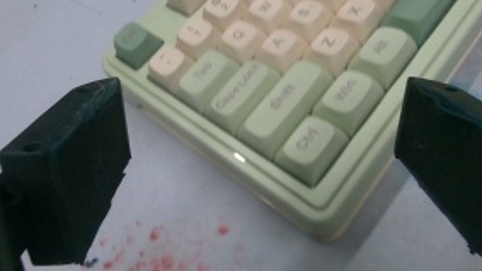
Find the depth of the green space bar at <423, 5>. (in meters) A rough figure will do. Number only.
0.14
Can the hand, opened 0.033 m, get around the Ctrl key at <310, 152>?
Yes
